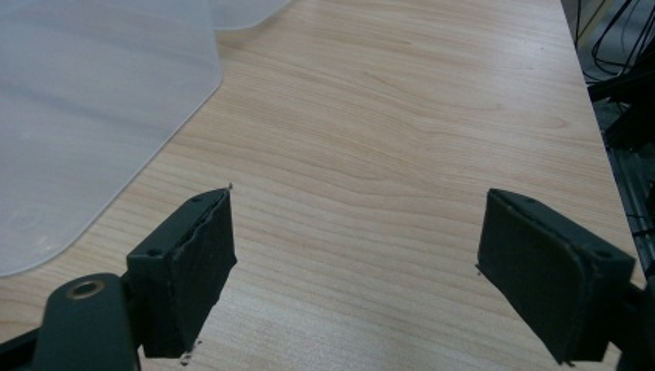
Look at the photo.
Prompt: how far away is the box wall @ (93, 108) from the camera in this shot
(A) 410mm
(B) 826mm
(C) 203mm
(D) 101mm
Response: C

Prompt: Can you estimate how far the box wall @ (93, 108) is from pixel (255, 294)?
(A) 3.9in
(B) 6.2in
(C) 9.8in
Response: B

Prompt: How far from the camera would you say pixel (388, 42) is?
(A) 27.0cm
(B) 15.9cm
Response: A

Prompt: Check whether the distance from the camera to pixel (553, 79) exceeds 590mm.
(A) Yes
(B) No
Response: B

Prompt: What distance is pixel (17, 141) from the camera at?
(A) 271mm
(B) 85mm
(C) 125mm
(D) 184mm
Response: D

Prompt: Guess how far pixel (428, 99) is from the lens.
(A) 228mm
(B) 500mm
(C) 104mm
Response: A

